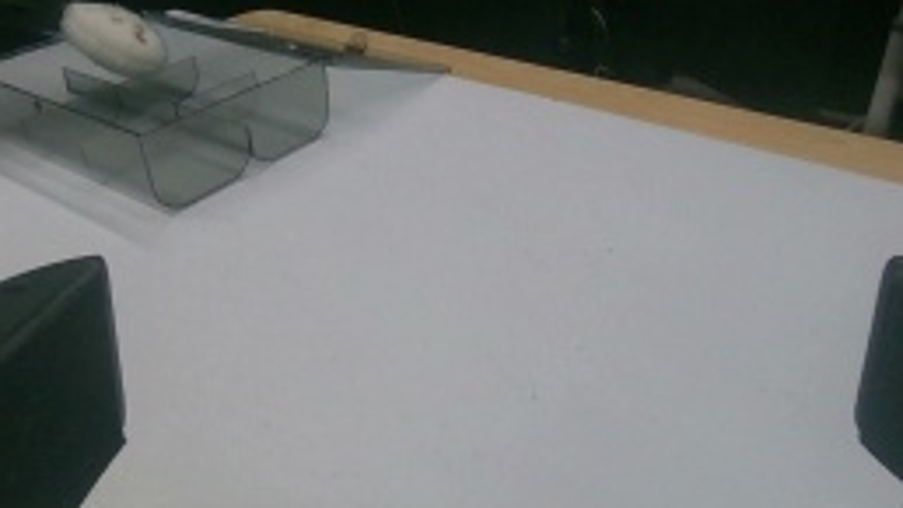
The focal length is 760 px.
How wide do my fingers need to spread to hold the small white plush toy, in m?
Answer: roughly 0.038 metres
